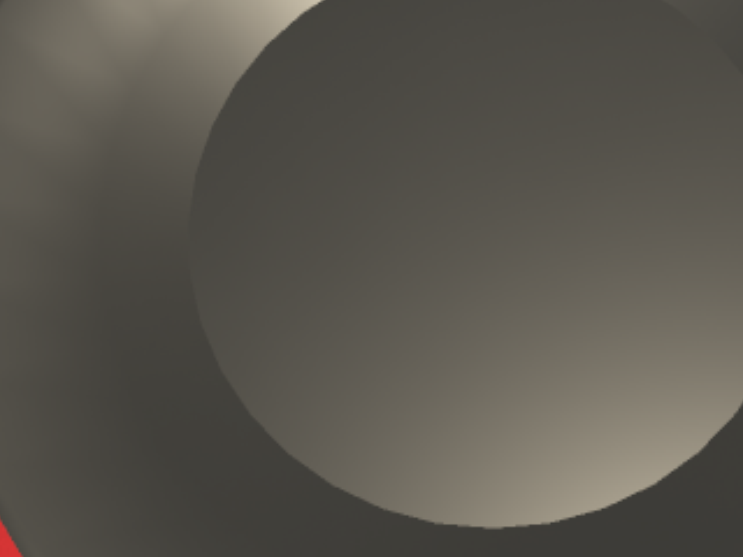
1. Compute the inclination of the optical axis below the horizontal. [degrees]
73
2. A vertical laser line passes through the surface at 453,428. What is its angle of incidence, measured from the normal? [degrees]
0
